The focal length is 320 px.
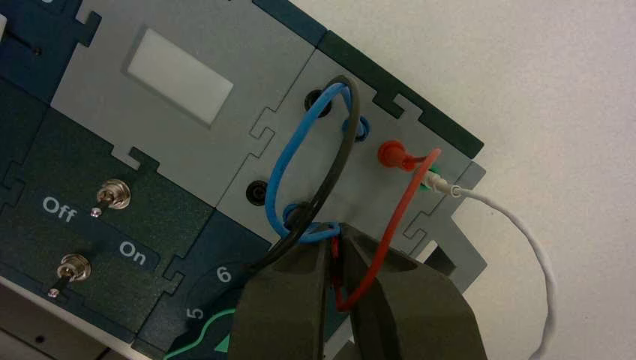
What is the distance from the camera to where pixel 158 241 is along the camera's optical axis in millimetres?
180

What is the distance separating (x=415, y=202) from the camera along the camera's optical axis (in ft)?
0.564

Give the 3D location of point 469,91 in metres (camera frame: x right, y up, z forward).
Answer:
(0.118, 0.068, 0.240)

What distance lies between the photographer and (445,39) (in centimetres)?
23.1

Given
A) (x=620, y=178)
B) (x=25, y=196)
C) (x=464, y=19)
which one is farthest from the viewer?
(x=620, y=178)

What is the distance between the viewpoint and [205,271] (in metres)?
0.184

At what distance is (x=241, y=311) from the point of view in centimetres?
7.0

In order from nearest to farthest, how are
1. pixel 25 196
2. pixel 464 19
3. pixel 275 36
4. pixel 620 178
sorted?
pixel 275 36 → pixel 25 196 → pixel 464 19 → pixel 620 178

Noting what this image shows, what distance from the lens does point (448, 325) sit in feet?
0.226

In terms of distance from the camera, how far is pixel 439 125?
0.531 ft

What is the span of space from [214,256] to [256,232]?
2.9cm

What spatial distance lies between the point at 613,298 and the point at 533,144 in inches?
6.57

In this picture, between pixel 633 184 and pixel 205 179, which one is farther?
pixel 633 184

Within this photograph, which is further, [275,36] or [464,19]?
[464,19]

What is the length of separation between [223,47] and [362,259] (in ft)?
0.400

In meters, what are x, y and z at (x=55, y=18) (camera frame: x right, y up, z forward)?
(-0.124, 0.079, 0.152)

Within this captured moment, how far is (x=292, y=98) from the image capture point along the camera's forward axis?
6.30 inches

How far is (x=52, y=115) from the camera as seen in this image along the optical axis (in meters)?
0.164

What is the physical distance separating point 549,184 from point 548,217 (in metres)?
0.030

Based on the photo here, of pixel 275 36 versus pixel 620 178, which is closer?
pixel 275 36

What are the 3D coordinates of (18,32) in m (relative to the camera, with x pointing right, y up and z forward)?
(-0.143, 0.072, 0.154)

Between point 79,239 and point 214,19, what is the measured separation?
0.469ft
